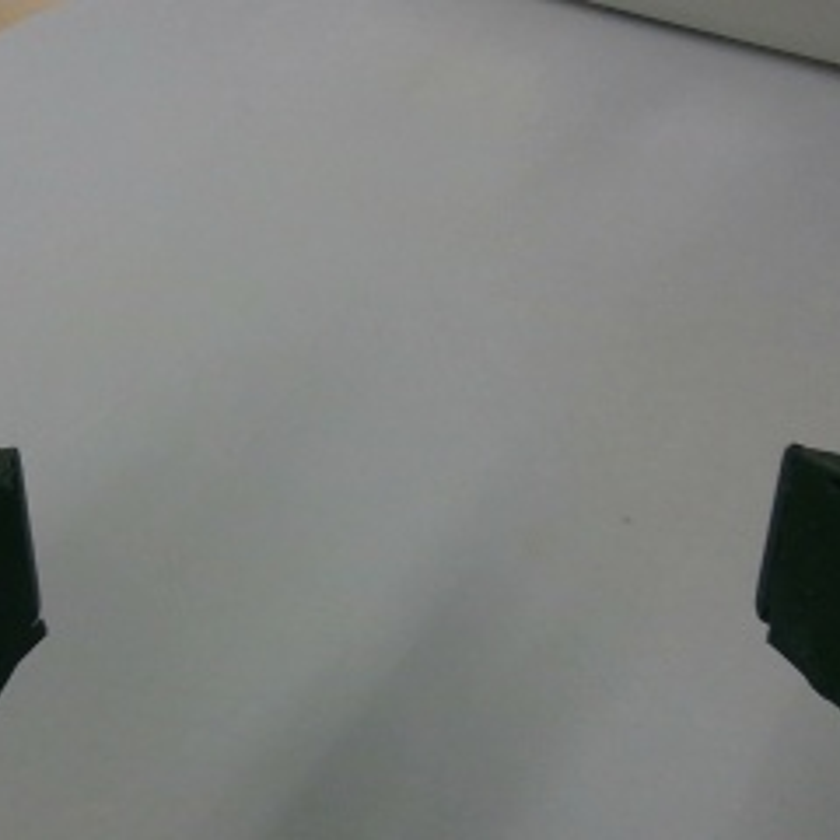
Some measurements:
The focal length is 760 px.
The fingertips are 76 millimetres off the table.
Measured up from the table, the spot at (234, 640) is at 0 millimetres.
